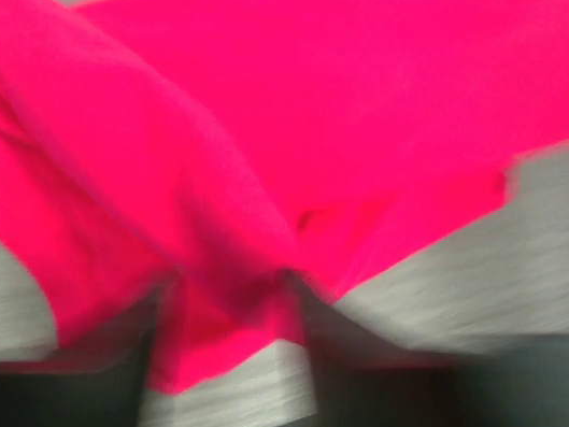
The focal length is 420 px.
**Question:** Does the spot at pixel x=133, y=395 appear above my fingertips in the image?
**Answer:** No.

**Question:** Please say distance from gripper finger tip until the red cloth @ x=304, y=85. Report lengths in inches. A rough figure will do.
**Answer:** The fingertips are 6 inches from the red cloth @ x=304, y=85.

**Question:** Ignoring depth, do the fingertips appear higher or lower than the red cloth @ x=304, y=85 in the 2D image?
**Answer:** The fingertips are lower in the 2D image.

